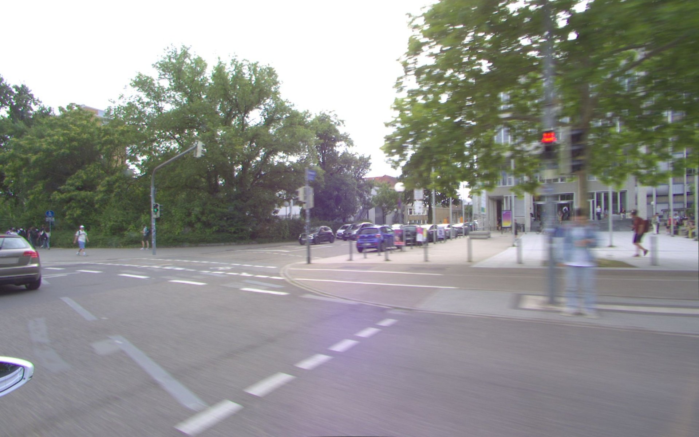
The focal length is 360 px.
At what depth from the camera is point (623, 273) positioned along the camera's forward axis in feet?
30.3

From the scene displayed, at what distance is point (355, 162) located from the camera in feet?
149

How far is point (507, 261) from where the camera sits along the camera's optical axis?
14.0 m

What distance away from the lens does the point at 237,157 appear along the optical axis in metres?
28.4

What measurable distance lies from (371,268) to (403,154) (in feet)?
13.6

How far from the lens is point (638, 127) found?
11.6m

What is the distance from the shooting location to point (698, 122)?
10.8 metres

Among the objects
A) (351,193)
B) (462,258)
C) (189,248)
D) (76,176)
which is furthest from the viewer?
(351,193)

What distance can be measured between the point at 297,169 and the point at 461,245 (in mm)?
15767

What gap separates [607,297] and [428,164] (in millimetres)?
6700

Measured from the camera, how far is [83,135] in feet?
99.0

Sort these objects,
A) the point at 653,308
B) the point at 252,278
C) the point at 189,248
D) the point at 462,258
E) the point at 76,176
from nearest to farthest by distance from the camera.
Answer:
the point at 653,308 → the point at 252,278 → the point at 462,258 → the point at 189,248 → the point at 76,176

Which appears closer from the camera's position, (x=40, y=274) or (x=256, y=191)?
(x=40, y=274)

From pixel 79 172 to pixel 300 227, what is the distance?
1952cm

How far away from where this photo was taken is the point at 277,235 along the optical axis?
34.2 m

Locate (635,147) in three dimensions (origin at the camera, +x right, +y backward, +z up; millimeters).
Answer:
(10204, -12755, 2660)

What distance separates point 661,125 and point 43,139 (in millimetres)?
39997

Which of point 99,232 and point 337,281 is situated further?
point 99,232

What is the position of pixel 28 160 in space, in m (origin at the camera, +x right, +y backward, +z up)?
(-27.87, -30.96, 5.36)

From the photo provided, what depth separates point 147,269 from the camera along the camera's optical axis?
13519 millimetres

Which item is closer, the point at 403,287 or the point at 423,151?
the point at 403,287

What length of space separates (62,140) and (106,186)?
5.15 metres

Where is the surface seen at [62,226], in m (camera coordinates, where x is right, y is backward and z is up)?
(-25.65, -31.83, -0.10)
